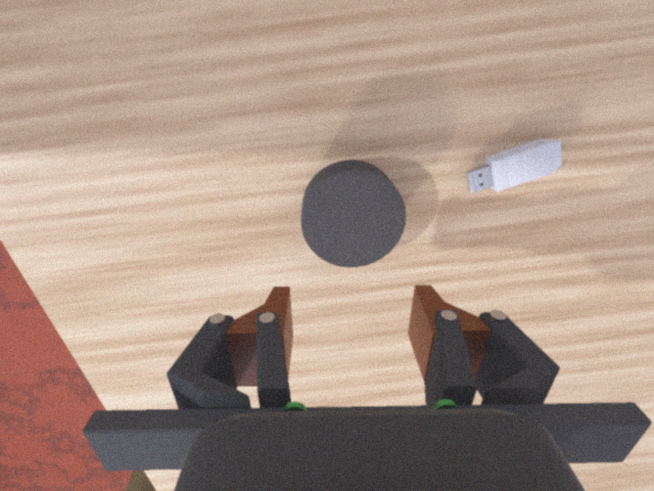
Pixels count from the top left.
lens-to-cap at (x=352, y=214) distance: 17.1 cm
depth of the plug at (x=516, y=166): 17.5 cm
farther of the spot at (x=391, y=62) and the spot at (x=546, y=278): The spot at (x=546, y=278)
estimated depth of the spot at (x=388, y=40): 15.6 cm
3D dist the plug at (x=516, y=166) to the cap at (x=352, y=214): 8.9 cm
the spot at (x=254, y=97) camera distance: 16.5 cm
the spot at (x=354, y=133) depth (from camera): 17.4 cm
